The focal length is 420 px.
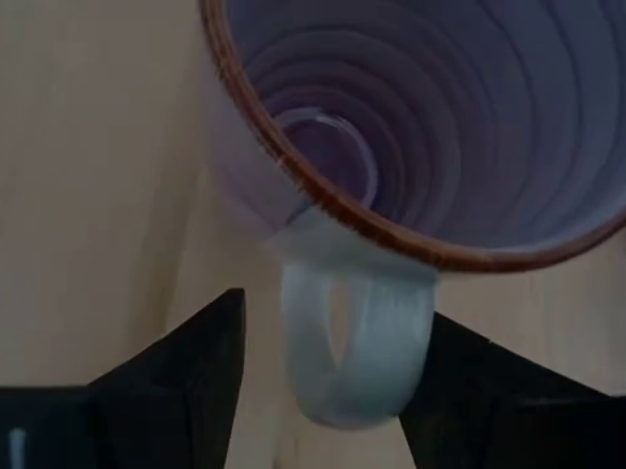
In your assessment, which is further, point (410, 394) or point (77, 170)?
point (77, 170)

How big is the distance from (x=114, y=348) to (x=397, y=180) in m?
0.107

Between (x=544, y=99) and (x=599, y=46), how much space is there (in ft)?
0.040

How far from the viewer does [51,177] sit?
5.42 inches

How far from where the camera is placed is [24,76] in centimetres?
14.0

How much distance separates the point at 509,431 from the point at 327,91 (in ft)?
0.334

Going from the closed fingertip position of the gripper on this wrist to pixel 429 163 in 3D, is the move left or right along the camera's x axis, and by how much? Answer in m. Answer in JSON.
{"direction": "right", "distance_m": 0.031}

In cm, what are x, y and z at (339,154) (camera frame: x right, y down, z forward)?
(0.8, -2.6, 13.9)

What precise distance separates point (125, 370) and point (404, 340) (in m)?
0.044

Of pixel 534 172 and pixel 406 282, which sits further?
pixel 534 172

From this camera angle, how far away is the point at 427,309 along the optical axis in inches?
2.75

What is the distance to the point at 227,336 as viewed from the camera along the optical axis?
7.9 cm

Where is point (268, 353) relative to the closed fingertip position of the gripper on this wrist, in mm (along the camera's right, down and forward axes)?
(-17, 23, 40)

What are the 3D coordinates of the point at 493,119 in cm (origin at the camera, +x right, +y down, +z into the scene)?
(4.1, -2.7, 10.1)

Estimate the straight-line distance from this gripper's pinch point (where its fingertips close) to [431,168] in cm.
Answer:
5.0

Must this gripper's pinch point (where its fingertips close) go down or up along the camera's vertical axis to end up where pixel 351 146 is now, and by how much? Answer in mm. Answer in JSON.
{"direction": "up", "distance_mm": 49}

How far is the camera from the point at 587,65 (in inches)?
3.34

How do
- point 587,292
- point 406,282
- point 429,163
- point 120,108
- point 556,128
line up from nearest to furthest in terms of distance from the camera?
point 406,282, point 556,128, point 429,163, point 120,108, point 587,292

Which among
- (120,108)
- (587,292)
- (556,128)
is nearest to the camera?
(556,128)

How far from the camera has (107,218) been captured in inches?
5.55

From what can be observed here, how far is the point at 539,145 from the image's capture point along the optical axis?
92 millimetres

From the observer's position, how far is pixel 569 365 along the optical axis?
185 mm

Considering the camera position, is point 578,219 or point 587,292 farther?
point 587,292

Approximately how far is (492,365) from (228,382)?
4.8 cm

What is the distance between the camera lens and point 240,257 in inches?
6.01

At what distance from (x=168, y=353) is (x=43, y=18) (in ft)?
0.476

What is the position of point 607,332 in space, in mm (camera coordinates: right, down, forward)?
(128, 43, 194)
